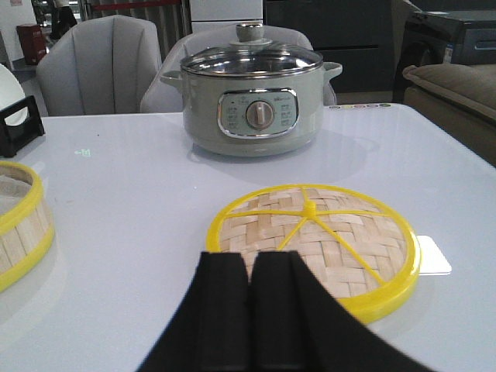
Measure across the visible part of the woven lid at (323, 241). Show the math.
True span ~ 21.6 cm
Opposite edges: (230, 203), (416, 280)
Span in the image = sqrt((416 - 230)**2 + (280 - 203)**2) = 201 px
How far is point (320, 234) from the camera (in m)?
0.372
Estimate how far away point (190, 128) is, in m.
0.632
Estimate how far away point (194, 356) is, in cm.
7.1
